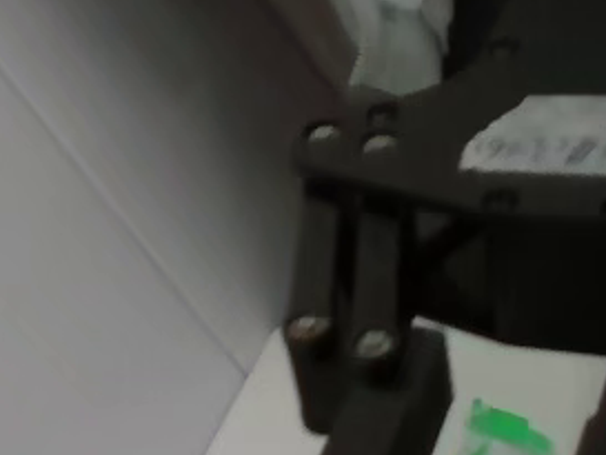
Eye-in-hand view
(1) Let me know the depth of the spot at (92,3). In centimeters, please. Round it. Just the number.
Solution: 81
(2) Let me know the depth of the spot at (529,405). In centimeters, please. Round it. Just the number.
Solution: 53
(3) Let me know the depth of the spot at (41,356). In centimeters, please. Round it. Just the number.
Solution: 66
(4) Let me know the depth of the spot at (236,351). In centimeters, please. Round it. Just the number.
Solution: 81
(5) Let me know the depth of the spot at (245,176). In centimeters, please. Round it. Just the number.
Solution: 89
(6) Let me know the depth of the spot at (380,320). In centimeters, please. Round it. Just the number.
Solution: 20
